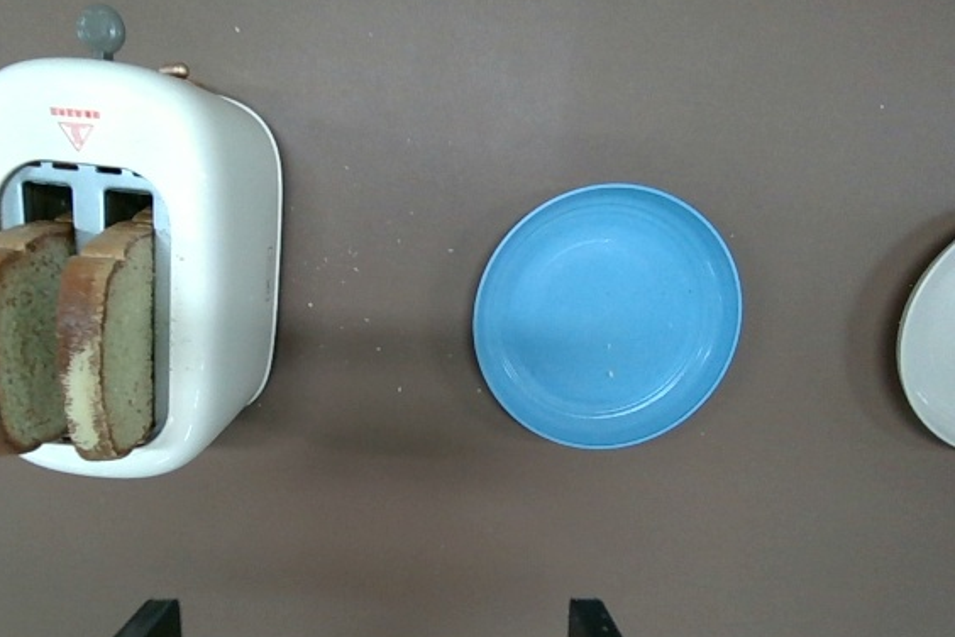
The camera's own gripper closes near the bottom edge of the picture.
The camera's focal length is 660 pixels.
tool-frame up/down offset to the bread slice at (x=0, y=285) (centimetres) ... 8.6 up
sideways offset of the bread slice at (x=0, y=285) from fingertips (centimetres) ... 16.9 to the left
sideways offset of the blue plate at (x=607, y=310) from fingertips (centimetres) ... 15.3 to the right
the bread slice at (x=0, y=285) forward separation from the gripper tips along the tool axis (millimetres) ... 122
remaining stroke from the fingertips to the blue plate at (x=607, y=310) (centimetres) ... 34.3
